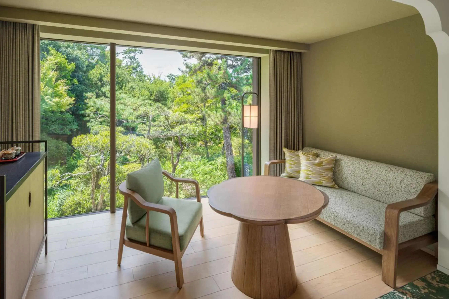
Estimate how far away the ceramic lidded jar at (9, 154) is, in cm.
196.5
